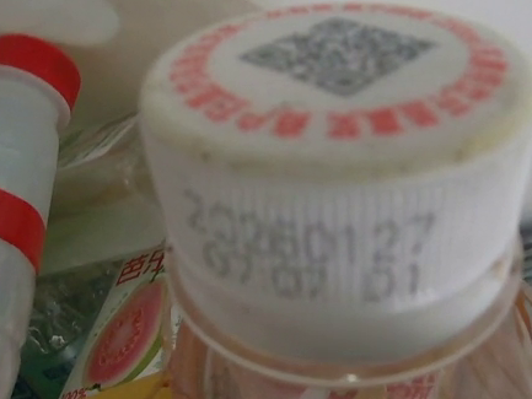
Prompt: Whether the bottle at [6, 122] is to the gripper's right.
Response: No

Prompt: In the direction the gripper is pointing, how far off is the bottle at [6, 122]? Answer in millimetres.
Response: 68 mm

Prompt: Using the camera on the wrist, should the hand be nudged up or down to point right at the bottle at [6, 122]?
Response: Up

